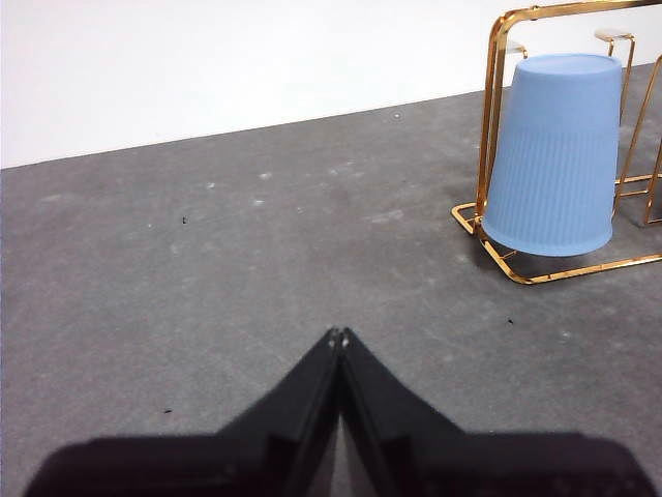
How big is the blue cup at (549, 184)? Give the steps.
True size ~ 12.0 cm
Opposite edges: (545, 255), (559, 54)
Size in pixels = sqrt((559 - 545)**2 + (255 - 54)**2) = 201 px
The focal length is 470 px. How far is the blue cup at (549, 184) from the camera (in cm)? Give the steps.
Depth = focal length * true size / size in pixels = 470 * 12.0 / 201 = 28.1 cm
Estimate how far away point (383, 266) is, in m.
0.373
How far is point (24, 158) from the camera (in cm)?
65.1
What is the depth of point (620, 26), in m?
0.786
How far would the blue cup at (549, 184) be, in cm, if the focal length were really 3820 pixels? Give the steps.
Depth = focal length * true size / size in pixels = 3820 * 12.0 / 201 = 228.1 cm
